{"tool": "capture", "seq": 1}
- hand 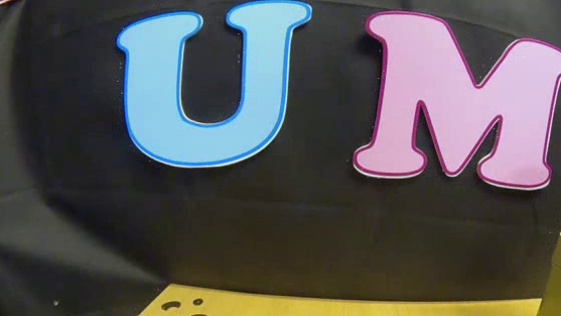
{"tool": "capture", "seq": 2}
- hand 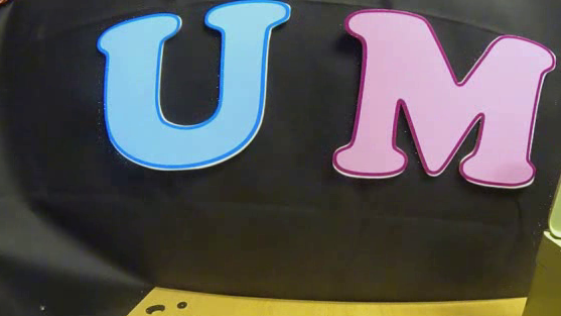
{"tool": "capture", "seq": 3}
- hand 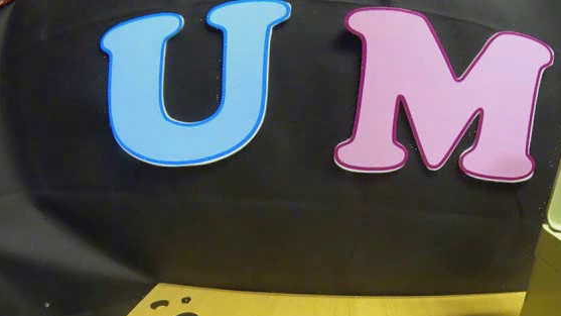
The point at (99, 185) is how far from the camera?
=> 56 cm.
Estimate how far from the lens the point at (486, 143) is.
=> 45 cm.
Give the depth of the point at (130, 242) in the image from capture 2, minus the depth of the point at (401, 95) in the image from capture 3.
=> 12 cm.
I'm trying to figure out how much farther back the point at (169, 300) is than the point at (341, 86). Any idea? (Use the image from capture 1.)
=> 15 cm.
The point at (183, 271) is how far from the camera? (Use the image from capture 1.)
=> 62 cm.
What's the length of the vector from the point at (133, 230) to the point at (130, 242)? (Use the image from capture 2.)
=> 4 cm.
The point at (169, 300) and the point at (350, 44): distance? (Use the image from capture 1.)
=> 65 cm.
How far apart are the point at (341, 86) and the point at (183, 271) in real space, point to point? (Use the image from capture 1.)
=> 50 cm.
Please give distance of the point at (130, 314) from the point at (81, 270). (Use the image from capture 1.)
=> 18 cm.
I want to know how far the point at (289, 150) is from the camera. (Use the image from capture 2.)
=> 49 cm.
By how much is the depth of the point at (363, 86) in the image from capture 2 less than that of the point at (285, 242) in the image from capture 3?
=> 10 cm.
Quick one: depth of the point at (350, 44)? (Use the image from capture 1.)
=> 45 cm.
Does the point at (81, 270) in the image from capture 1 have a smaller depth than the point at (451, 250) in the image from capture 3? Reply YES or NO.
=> NO.
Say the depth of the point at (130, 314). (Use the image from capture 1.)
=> 57 cm.
